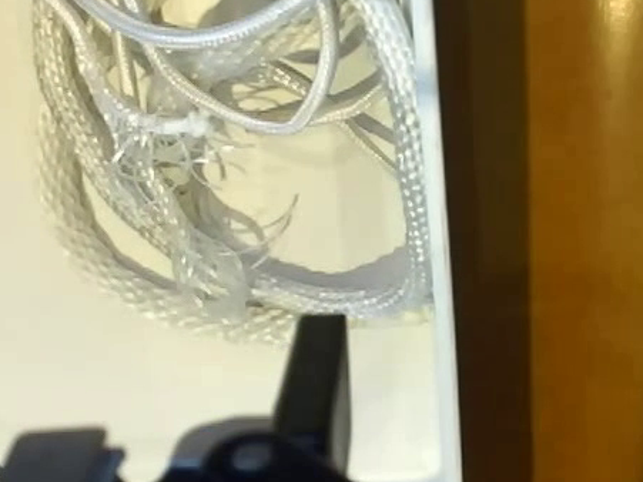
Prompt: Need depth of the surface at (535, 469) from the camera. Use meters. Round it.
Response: 0.51 metres or so.

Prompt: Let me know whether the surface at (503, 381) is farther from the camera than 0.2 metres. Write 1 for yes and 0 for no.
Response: 1

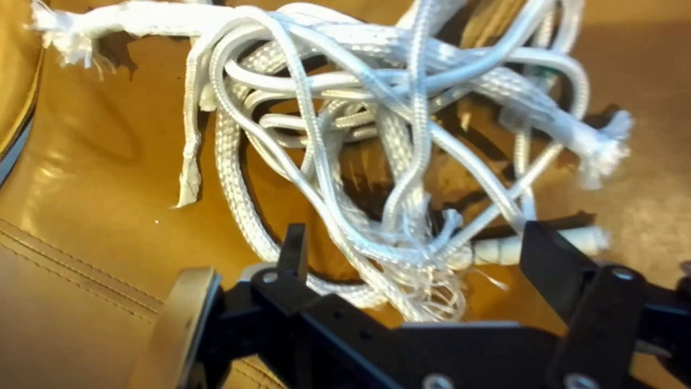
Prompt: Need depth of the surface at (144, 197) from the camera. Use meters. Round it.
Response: 0.24 metres or so.

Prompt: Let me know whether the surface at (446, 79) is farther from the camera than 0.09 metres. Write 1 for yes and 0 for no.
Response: 1

